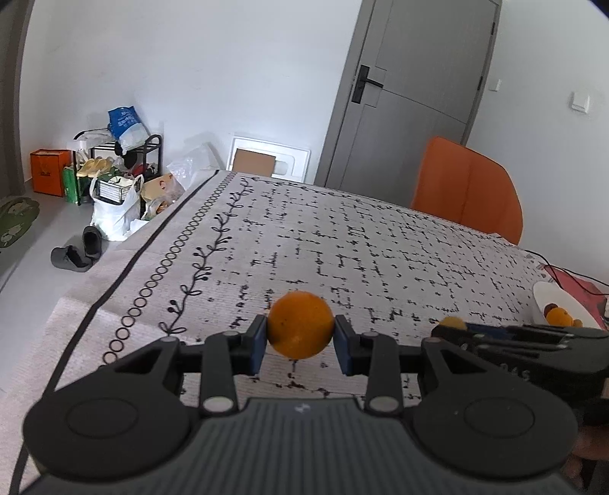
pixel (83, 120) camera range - 139.0 centimeters.
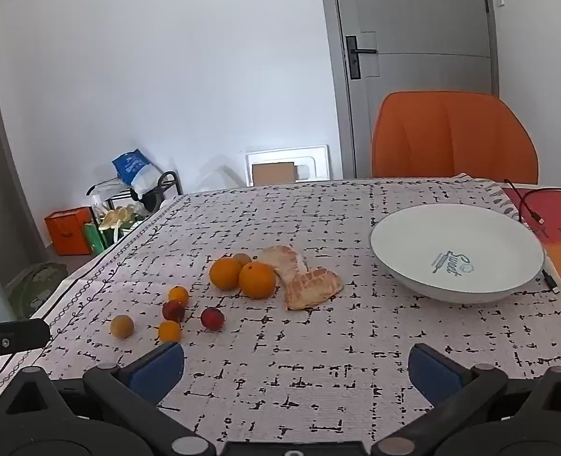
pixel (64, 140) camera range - 217.8 centimeters.
